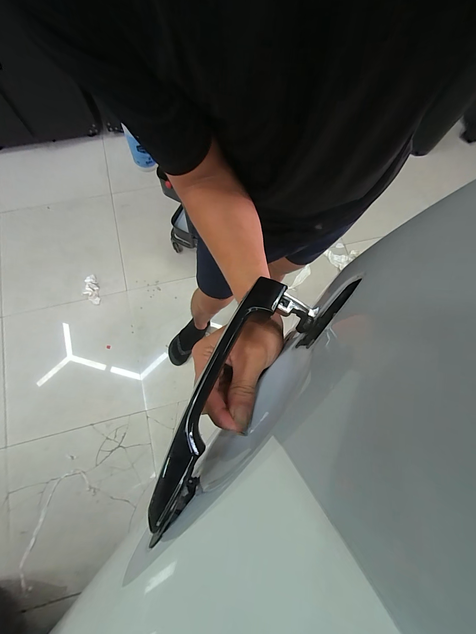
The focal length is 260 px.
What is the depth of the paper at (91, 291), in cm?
132.6
